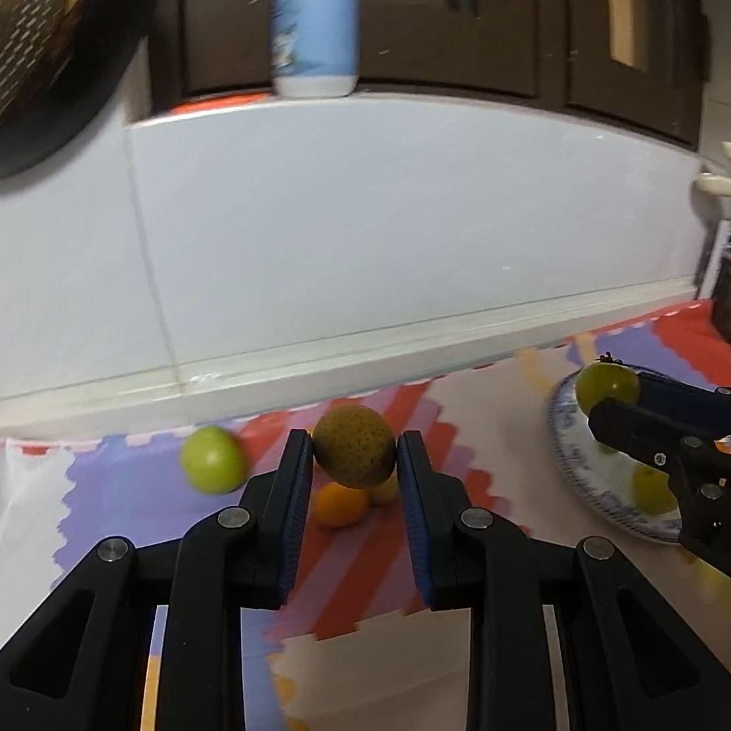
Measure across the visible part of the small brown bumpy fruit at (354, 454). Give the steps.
True span ≈ 2.4 cm
Edge pixels: (354, 404), (354, 488)
Span in pixels = 488 − 404 = 84 px
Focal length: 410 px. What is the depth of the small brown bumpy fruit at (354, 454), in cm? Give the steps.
Distance from the camera = focal length × true span ÷ span in pixels = 410 × 2.4 ÷ 84 = 11.7 cm
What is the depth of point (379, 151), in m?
0.26
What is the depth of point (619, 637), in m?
0.04
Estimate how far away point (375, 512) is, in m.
0.26
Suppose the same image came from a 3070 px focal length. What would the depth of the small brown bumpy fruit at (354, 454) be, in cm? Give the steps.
Distance from the camera = focal length × true span ÷ span in pixels = 3070 × 2.4 ÷ 84 = 87.7 cm
